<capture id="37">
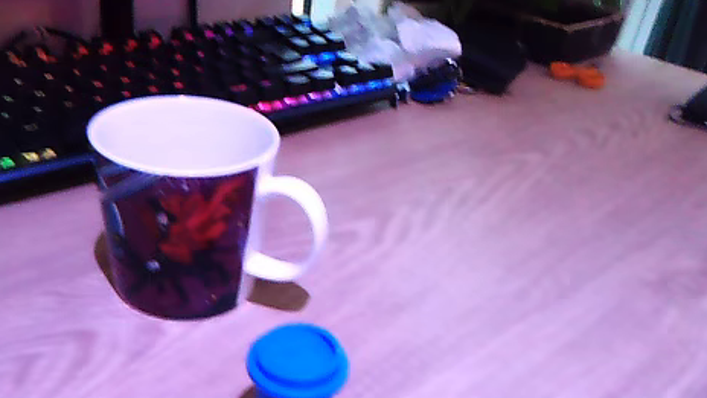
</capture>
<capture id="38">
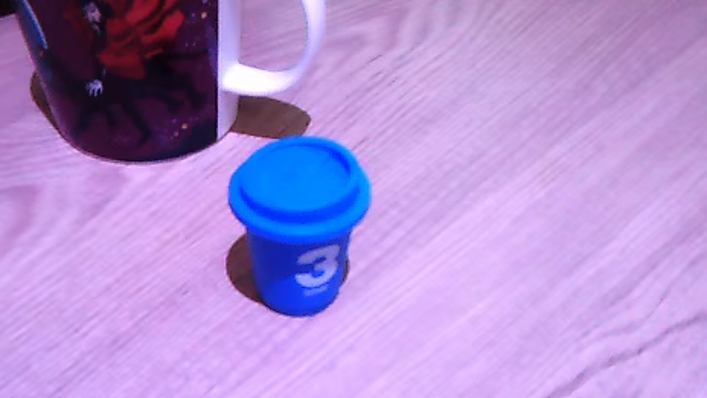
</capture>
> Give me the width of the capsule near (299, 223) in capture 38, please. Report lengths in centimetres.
3.3
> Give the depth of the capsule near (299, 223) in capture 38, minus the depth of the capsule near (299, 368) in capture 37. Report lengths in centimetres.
-7.2
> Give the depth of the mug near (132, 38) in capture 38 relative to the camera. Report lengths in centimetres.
21.1
